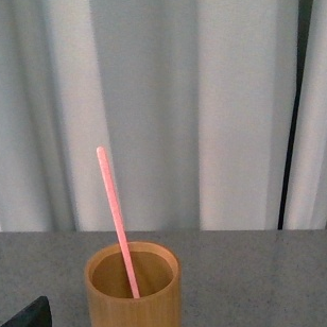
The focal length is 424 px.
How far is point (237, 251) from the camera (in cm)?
60.1
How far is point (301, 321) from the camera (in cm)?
47.9
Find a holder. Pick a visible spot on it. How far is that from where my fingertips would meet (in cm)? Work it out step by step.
Where the fingertips would meet: at (215, 309), depth ≈ 10.0 cm
Holder: at (134, 324), depth ≈ 33.4 cm
Forward = object depth − fingertip depth = 33.4 − 10.0 = 23.4 cm
Right of the fingertips ≈ -4.6 cm
Down from the fingertips ≈ 6.4 cm
Distance = √(forward² + right² + down²) = √(23.4² + (-4.6)² + 6.4²) = 24.7 cm
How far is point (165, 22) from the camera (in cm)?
51.8
